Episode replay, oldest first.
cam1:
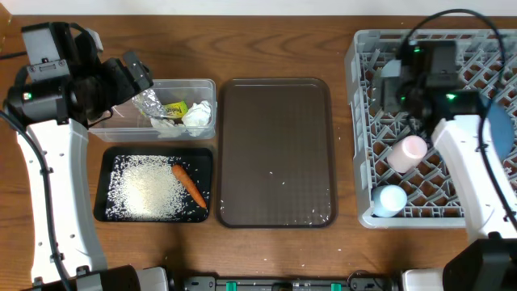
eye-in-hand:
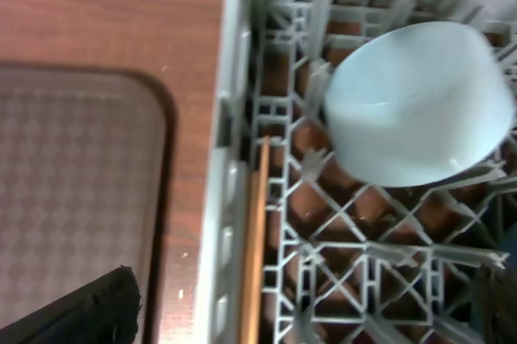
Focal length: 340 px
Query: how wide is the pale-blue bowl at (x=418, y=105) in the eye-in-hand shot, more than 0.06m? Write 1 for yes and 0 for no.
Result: 1
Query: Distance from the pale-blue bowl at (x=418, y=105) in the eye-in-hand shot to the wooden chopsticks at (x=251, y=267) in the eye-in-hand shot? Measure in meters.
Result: 0.158m
